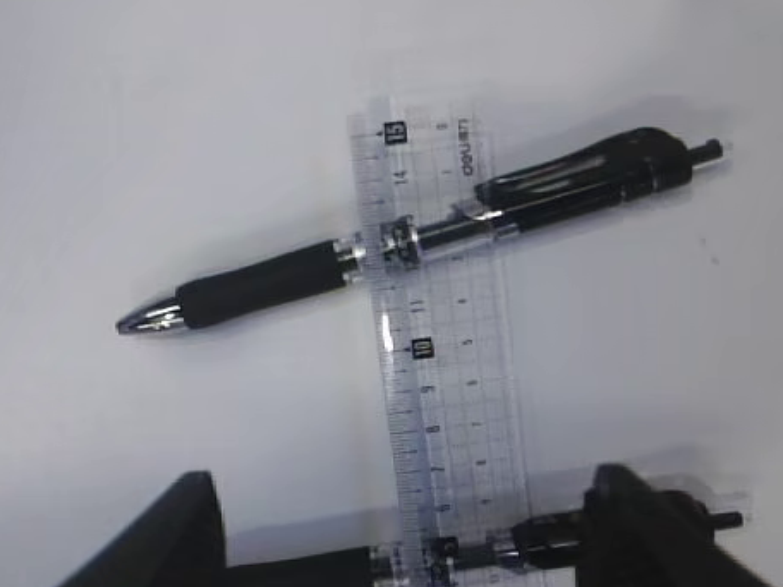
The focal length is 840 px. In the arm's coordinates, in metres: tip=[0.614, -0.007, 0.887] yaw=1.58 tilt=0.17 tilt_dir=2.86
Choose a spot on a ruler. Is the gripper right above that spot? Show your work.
Ruler: pixel (438, 435)
Where the gripper would land: (373, 324)
Gap right in the picture ≈ 0.017 m
Gap up in the picture ≈ -0.028 m
Picture right, in the arm's axes = (cos(yaw), sin(yaw)) = (cos(1.58), sin(1.58)) = (-0.009, 1.000)
Picture up, in the arm's axes = (-sin(yaw), cos(yaw)) = (-1.000, -0.009)
Move = gap right × picture right + gap up × picture up = 0.017 × (-0.009, 1.000) + (-0.028) × (-1.000, -0.009) = (0.028, 0.017) m
Target = tip + move = (0.614, -0.007) + (0.028, 0.017) = (0.642, 0.010) m
Distance to move = √(0.028² + 0.017²) = 0.033 m
Lined up (within 0.02 m)? 0.033 ≥ 0.02, so no
